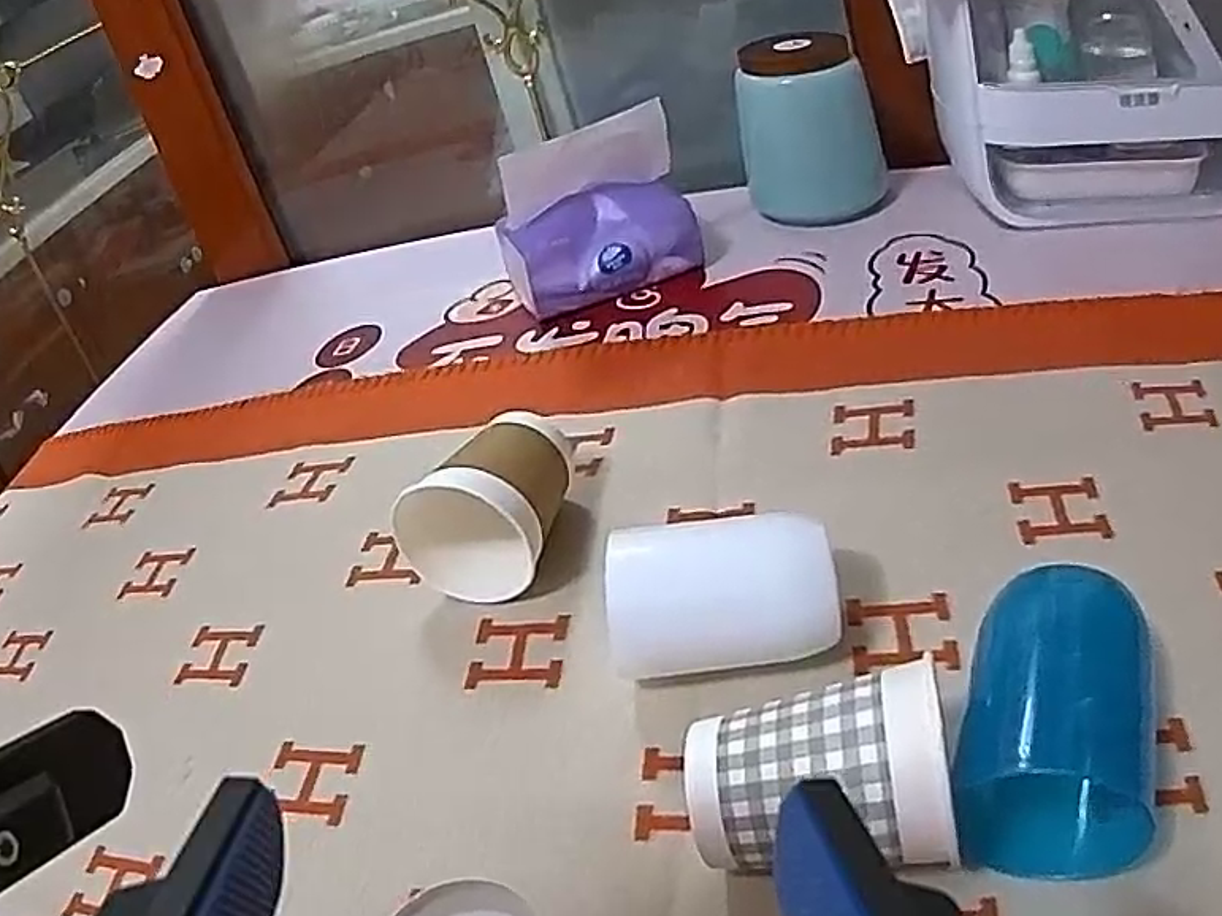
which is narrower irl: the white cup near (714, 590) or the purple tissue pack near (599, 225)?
the white cup
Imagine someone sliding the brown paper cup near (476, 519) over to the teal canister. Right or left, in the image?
right
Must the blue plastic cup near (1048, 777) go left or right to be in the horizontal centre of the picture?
left
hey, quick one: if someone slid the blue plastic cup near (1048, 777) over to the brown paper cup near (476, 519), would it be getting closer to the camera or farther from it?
farther
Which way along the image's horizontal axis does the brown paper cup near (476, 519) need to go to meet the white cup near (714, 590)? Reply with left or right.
right
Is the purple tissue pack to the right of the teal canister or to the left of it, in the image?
left
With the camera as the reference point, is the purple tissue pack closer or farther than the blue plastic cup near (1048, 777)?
farther
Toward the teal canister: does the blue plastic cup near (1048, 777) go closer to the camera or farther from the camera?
farther
